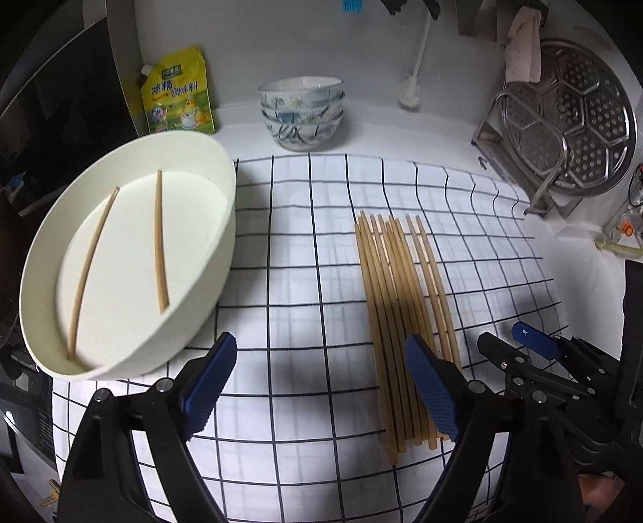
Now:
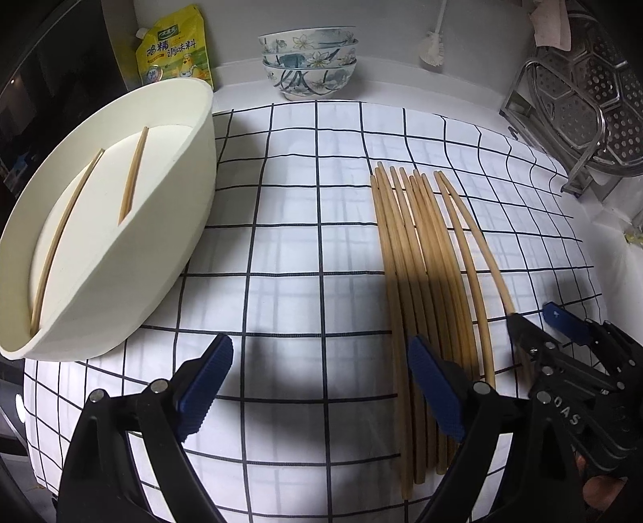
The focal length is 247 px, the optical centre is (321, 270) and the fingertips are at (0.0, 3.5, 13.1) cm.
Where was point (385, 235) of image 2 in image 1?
[366, 272]
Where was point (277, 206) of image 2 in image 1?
[284, 252]
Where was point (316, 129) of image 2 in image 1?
[310, 181]
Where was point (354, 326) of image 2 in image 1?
[346, 340]
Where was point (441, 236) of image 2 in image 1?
[409, 270]
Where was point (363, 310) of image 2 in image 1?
[352, 328]
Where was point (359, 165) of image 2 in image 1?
[345, 214]
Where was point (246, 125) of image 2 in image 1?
[251, 176]
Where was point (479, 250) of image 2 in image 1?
[439, 278]
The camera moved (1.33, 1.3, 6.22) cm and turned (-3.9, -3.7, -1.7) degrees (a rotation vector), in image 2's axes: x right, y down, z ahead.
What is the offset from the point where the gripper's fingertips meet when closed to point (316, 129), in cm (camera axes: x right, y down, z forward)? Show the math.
Same point in image 1: (310, 181)
Lens distortion: too large to triangulate
Depth by eye ≈ 22.1 cm
Right of the camera ≈ -0.5 cm
Down from the camera ≈ -14.2 cm
From the fingertips = (right, down, depth) - fingertips = (-0.5, -14.2, 22.1) - (0.0, 3.5, 13.1) = (-0.5, -17.7, 9.0) cm
Is that point where the fingertips would close? no
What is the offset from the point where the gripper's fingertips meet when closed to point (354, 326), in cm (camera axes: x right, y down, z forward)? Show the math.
Same point in image 1: (346, 340)
Lens distortion: small
Without the rotation = (346, 340) rotated by (3.9, 3.7, 1.7) degrees = (360, 324)
Shift in x = 360 - 354 = 6 px, too small to triangulate
Depth by eye ≈ 14.5 cm
Right of the camera = (x - centre x) * depth / focal length = (354 - 321) * 14.5 / 247 = 1.9 cm
Down from the camera = (y - centre y) * depth / focal length = (326 - 270) * 14.5 / 247 = 3.3 cm
From the fingertips = (right, down, depth) - fingertips = (1.9, 3.3, 14.5) - (0.0, 3.5, 13.1) = (1.9, -0.2, 1.4) cm
Is that point where the fingertips would close? maybe
